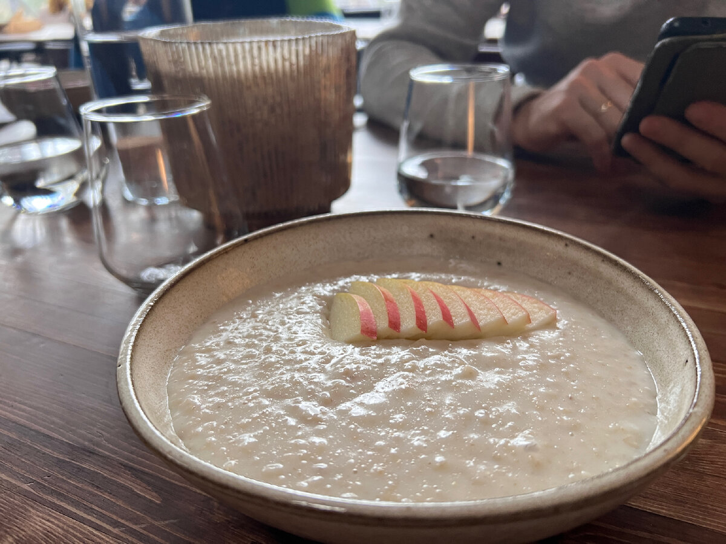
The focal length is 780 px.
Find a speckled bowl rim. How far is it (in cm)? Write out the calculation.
Pixel: (431, 509)
Opposite edges: (126, 413), (700, 427)
Size in pixels = sqrt((700 - 126)^2 + (427 - 413)^2) = 574 px
Real size ≈ 18.8 cm
Depth = focal length * real size / size in pixels = 780 * 18.8 / 574 = 25.5 cm
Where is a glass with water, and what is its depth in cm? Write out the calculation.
Pixel: (457, 138)
Opposite edges: (454, 209), (461, 65)
Size in pixels = sqrt((461 - 454)^2 + (209 - 65)^2) = 144 px
Real size ≈ 9.4 cm
Depth = focal length * real size / size in pixels = 780 * 9.4 / 144 = 50.9 cm
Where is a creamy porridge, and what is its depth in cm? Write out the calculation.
Pixel: (407, 398)
Opposite edges: (167, 390), (654, 405)
Size in pixels = sqrt((654 - 167)^2 + (405 - 390)^2) = 487 px
Real size ≈ 20.3 cm
Depth = focal length * real size / size in pixels = 780 * 20.3 / 487 = 32.5 cm
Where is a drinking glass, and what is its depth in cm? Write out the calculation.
Pixel: (156, 185)
Opposite edges: (143, 97), (169, 275)
Size in pixels = sqrt((169 - 143)^2 + (275 - 97)^2) = 180 px
Real size ≈ 10.1 cm
Depth = focal length * real size / size in pixels = 780 * 10.1 / 180 = 43.8 cm
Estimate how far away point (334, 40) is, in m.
0.47
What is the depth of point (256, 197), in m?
0.50
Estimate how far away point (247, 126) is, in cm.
47.9
